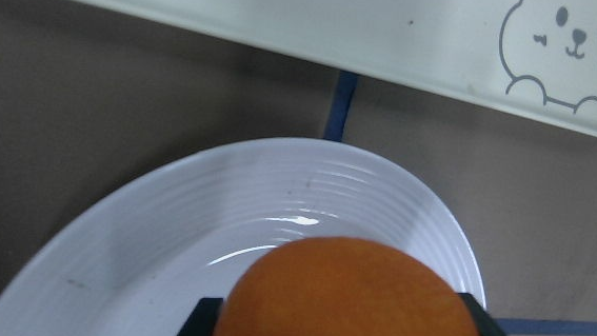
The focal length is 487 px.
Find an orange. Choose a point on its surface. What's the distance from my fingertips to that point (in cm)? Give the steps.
Where the fingertips would meet: at (329, 314), depth ≈ 16.0 cm
Orange: at (346, 317), depth ≈ 13.2 cm
Ahead = object depth - fingertip depth = 13.2 - 16.0 = -2.8 cm
Right of the fingertips ≈ 0.2 cm
Down from the fingertips ≈ -1.0 cm
Straight-line distance = √(ahead² + right² + down²) = √((-2.8)² + 0.2² + (-1.0)²) = 3.0 cm
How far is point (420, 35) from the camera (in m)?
0.218
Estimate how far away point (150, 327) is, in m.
0.185
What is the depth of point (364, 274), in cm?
14.4
